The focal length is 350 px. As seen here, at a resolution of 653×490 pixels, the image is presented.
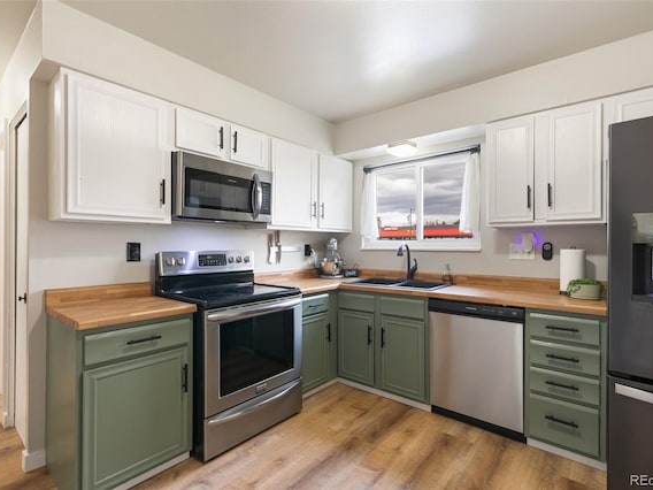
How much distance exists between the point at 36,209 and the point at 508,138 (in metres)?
3.03

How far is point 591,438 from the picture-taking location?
1.85 m

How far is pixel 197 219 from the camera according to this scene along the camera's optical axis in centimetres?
233

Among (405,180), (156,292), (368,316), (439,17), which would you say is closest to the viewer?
(439,17)

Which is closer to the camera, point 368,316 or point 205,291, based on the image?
point 205,291

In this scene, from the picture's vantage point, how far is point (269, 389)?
231cm

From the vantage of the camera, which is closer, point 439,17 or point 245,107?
point 439,17

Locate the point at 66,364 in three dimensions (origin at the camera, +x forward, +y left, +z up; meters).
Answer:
(1.72, 1.26, -0.58)

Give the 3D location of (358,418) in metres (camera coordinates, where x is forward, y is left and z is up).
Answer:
(2.46, -0.23, -1.23)

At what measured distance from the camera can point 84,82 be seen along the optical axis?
188 cm

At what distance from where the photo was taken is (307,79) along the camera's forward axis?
103 inches

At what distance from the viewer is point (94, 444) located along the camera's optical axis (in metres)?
1.63

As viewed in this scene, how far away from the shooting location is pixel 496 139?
8.32 ft

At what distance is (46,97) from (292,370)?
2.25 meters

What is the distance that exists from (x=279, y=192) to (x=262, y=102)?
74cm

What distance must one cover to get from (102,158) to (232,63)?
3.49ft

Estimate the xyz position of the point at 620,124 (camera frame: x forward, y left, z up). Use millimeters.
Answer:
(1602, -1401, 573)

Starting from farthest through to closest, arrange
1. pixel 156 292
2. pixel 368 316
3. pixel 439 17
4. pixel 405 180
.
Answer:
pixel 405 180 → pixel 368 316 → pixel 156 292 → pixel 439 17

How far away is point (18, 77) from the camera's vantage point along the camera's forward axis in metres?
2.19

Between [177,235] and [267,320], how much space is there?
0.91 m

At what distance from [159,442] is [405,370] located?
5.50 feet

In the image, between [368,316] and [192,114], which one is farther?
[368,316]

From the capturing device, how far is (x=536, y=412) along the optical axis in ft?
6.70
